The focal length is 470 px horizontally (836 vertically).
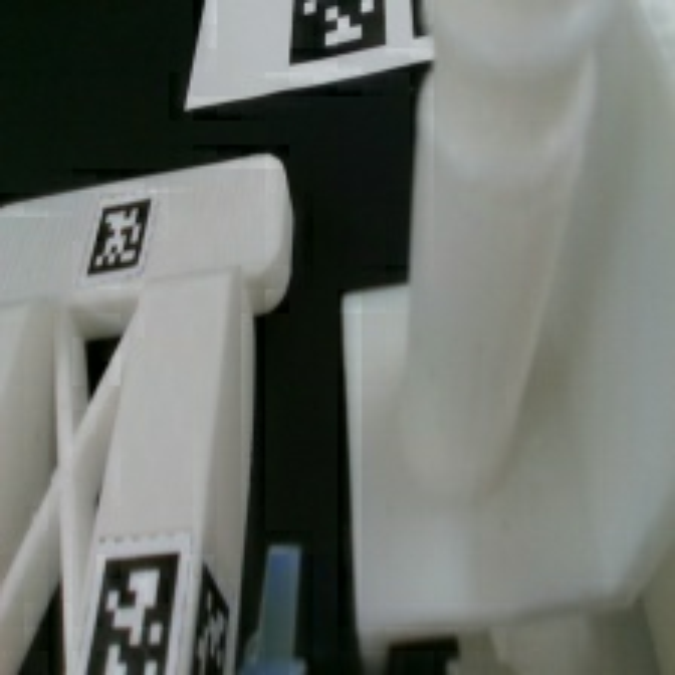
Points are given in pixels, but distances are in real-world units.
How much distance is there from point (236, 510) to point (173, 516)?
24mm

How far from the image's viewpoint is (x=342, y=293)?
17.7 cm

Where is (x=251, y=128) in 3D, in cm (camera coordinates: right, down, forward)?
(-4.2, -5.3, 22.0)

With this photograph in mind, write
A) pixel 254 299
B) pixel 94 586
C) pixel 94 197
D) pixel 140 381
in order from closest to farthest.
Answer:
pixel 94 586 → pixel 140 381 → pixel 254 299 → pixel 94 197

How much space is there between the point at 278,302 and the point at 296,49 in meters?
0.098

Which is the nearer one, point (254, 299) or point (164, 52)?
point (254, 299)

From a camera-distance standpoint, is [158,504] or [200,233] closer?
[158,504]

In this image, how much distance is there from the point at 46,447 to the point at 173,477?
63mm

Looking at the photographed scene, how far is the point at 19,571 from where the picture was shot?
0.436ft

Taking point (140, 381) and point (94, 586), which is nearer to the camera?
point (94, 586)

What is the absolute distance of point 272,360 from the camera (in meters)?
0.170

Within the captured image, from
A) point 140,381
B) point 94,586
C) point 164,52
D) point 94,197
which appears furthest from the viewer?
point 164,52

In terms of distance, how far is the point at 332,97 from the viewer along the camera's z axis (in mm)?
219

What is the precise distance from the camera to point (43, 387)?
0.524 feet

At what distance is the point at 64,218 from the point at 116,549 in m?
0.100

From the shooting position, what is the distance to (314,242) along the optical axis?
0.188 m

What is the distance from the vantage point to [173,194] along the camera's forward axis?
181 mm

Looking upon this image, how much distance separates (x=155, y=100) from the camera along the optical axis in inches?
9.42

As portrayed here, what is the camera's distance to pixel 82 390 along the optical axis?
164mm

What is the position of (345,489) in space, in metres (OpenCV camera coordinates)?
(0.001, 0.028, 0.148)

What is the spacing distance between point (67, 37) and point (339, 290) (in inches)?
8.02

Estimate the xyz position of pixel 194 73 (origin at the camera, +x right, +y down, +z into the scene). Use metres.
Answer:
(-0.075, -0.074, 0.243)

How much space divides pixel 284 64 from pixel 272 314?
9.0 cm
